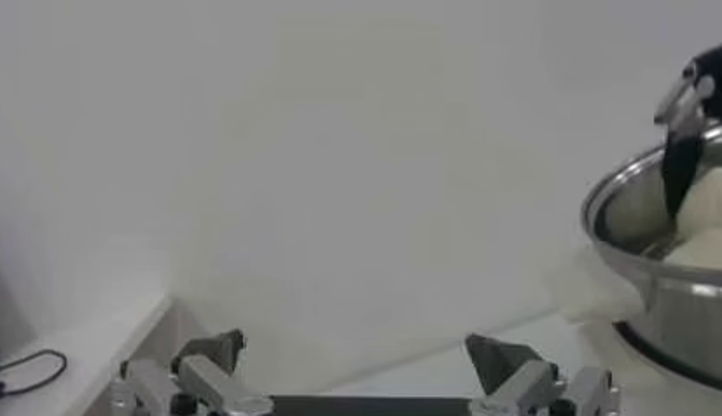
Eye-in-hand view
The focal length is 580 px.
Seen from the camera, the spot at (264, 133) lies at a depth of 0.70 m.
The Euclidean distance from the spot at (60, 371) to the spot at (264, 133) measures 0.35 m.
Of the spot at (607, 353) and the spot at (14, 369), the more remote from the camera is the spot at (14, 369).
